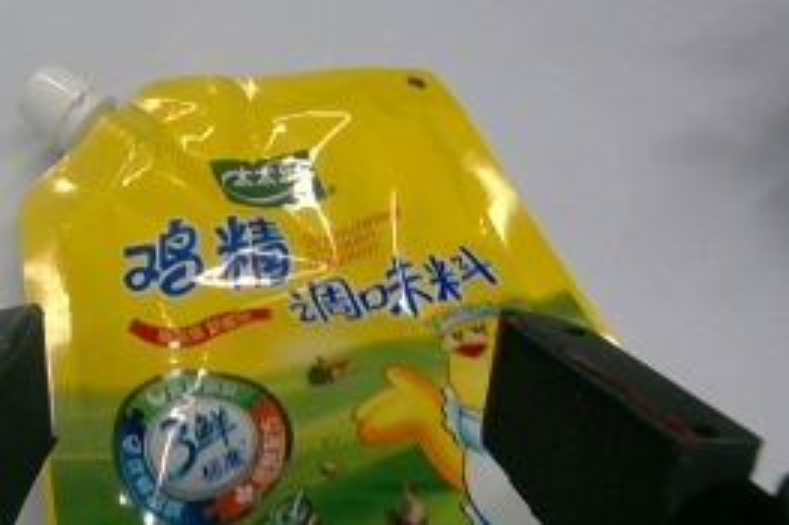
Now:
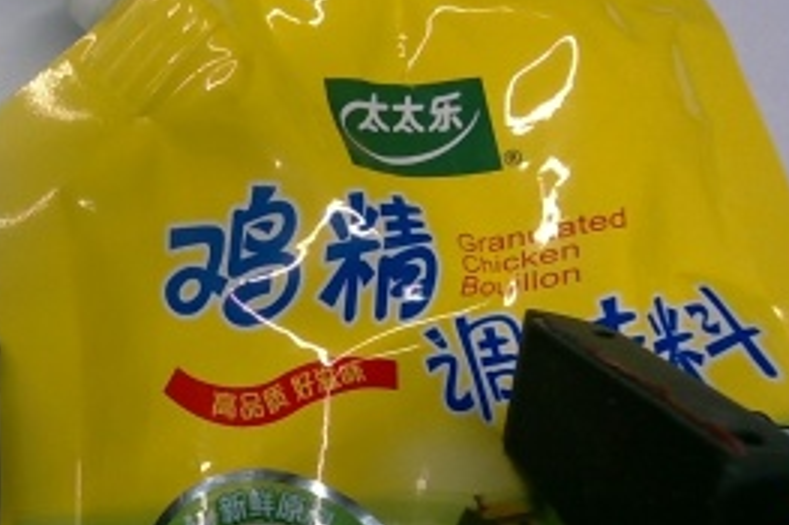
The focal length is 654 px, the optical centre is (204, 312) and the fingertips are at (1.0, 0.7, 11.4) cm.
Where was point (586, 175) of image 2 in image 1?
[376, 193]
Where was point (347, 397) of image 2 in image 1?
[240, 328]
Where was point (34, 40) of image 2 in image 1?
[37, 164]
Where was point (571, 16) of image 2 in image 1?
[359, 110]
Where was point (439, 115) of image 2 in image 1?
[284, 173]
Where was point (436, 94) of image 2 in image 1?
[280, 162]
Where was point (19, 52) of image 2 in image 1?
[29, 172]
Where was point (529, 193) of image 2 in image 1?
[344, 208]
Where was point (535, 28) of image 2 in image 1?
[337, 119]
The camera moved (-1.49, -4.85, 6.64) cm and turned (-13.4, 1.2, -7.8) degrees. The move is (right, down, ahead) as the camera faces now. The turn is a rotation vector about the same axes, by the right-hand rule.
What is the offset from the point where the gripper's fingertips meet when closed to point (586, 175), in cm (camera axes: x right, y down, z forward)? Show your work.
In image 1: (376, 193)
Lens distortion: small
With the camera's turn undone = (376, 193) rotated by (13.4, -1.2, 7.8) degrees = (399, 53)
Disparity in x = 399 - 586 = -187 px
Pixels from centre = 399 - 204 = 195 px
Depth = (focal length × move right - pixels from centre × move ahead) / disparity = (654 × (-1.49) - 195 × 6.64) / (-187) = (-974.46 - 1294.8) / (-187) = -2269.26 / (-187) = 12.1 cm
Right of the camera = (x - centre x) × depth / focal length = (586 - 204) × 12.1 / 654 = 7.1 cm
Down from the camera = (y - centre y) × depth / focal length = (175 - 312) × 12.1 / 654 = -2.5 cm
From the fingertips = (right, down, depth) - fingertips = (7.1, -2.5, 12.1) - (1.0, 0.7, 11.4) = (6.1, -3.2, 0.7) cm
Between the fingers? no
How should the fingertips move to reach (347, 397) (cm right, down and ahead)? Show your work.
In image 1: (240, 328)
Lens distortion: small
With the camera's turn undone = (240, 328) rotated by (13.4, -1.2, 7.8) degrees = (235, 178)
Disparity in y = 178 - 397 = -219 px
Pixels from centre = 178 - 312 = -134 px
Depth = (focal length × move down - pixels from centre × move ahead) / disparity = (654 × (-4.85) - (-134) × 6.64) / (-219) = (-3171.9 - (-889.76)) / (-219) = -2282.14 / (-219) = 10.4 cm
Right of the camera = (x - centre x) × depth / focal length = (347 - 204) × 10.4 / 654 = 2.3 cm
Down from the camera = (y - centre y) × depth / focal length = (397 - 312) × 10.4 / 654 = 1.4 cm
From the fingertips = (right, down, depth) - fingertips = (2.3, 1.4, 10.4) - (1.0, 0.7, 11.4) = (1.3, 0.7, -1.0) cm
Between the fingers? yes
